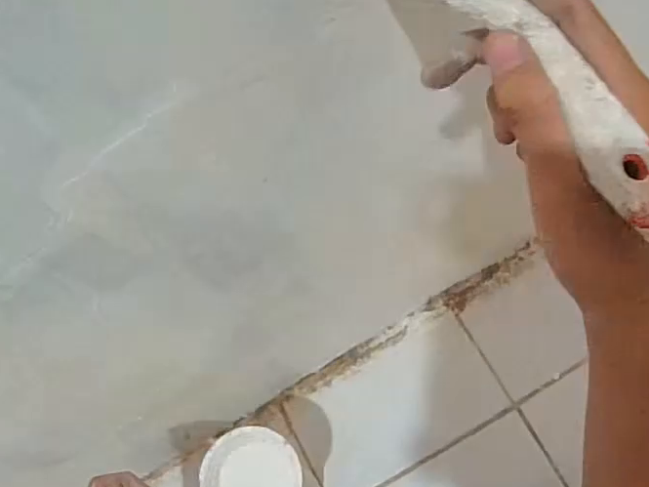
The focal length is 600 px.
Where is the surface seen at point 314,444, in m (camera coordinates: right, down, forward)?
(-0.011, 0.200, 0.576)

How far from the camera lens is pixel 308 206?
0.42m

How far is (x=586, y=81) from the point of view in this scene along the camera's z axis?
0.19 metres

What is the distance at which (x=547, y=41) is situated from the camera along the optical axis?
0.19 m

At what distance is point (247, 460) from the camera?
473 mm

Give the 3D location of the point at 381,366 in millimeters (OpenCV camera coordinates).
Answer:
(57, 124, 595)

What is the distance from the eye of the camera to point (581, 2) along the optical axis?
0.621ft

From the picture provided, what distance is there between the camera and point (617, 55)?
193 millimetres

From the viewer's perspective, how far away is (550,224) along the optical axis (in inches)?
8.36

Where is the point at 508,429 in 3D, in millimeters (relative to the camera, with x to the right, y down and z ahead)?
(172, 172, 524)

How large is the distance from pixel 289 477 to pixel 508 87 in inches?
14.59

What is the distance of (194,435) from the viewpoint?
58.6 cm

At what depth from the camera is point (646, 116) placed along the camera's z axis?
197mm
